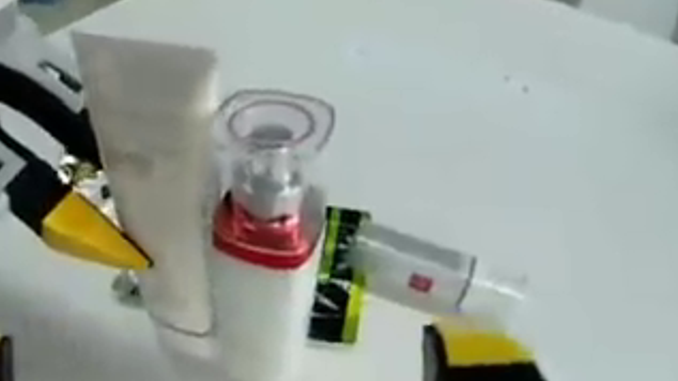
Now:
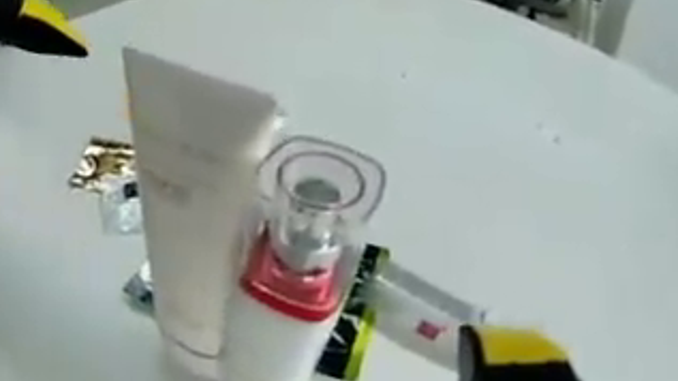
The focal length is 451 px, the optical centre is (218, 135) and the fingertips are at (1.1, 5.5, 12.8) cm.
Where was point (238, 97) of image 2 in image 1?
[178, 56]
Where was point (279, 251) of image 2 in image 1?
[245, 203]
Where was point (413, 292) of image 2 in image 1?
[400, 248]
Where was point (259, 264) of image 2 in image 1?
[229, 220]
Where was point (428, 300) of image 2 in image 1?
[417, 254]
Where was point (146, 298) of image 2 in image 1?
[134, 291]
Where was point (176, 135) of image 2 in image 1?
[125, 104]
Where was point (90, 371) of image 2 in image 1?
[89, 370]
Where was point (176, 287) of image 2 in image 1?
[158, 267]
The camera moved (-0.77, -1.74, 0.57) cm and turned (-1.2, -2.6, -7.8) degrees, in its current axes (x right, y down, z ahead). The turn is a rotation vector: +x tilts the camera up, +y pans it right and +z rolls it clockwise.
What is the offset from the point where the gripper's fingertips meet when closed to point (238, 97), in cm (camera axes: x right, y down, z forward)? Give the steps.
Match in image 1: (178, 56)
Lens distortion: small
Without the rotation = (178, 56) rotated by (1.2, 2.6, 7.8) degrees = (210, 43)
Shift in y = 43 - 97 = -54 px
Pixels from centre = 43 - 135 = -92 px
Depth = (focal length * move down - pixels from centre * move ahead) / shift = (451 * (-1.74) - (-92) * 0.57) / (-54) = (-784.74 - (-52.44)) / (-54) = -732.3 / (-54) = 13.6 cm
Right of the camera = (x - centre x) * depth / focal length = (238 - 218) * 13.6 / 451 = 0.6 cm
Down from the camera = (y - centre y) * depth / focal length = (97 - 135) * 13.6 / 451 = -1.1 cm
From the fingertips = (right, down, depth) - fingertips = (0.6, -1.1, 13.6) - (1.1, 5.5, 12.8) = (-0.5, -6.6, 0.8) cm
Is that point where the fingertips would close? no
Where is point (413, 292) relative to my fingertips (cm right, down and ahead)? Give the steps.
Match in image 1: (400, 248)
Lens distortion: too large to triangulate
Depth ~ 25.3 cm
Right of the camera ~ 12.3 cm
Down from the camera ~ 9.9 cm
From the fingertips = (right, down, depth) - fingertips = (12.3, 9.9, 25.3) - (1.1, 5.5, 12.8) = (11.2, 4.4, 12.5) cm
Is that point where the fingertips would close? no
